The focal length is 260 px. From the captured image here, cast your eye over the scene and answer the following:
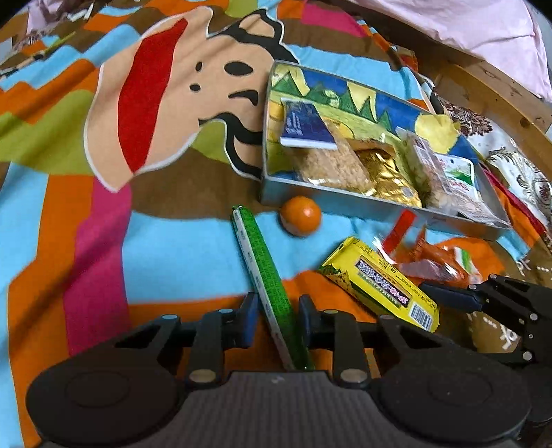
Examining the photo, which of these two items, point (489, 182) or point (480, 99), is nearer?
point (489, 182)

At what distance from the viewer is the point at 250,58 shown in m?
0.32

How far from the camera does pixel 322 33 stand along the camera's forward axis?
0.37 meters

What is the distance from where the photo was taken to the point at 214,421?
1.64 inches

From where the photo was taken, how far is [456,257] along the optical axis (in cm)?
23.1

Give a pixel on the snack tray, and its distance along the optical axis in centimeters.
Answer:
(346, 202), 21.7 centimeters

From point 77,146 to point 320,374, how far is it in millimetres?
222

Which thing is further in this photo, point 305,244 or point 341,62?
point 341,62

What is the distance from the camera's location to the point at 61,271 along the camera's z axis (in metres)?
0.10

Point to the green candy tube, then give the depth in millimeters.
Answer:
[268, 275], 162 millimeters

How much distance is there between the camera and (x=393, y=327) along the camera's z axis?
0.08m

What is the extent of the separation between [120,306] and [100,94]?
0.18 meters

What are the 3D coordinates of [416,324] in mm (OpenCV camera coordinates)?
(102, 72, 157)

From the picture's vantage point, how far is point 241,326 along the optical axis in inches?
3.86

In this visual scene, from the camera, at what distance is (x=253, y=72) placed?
1.055 feet

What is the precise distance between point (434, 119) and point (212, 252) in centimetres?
44.6

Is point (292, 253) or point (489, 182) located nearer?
point (292, 253)

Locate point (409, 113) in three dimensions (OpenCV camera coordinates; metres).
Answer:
(0.233, -0.198, 0.379)

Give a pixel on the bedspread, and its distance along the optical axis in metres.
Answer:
(173, 247), 0.161 metres

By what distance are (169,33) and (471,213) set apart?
44.0cm
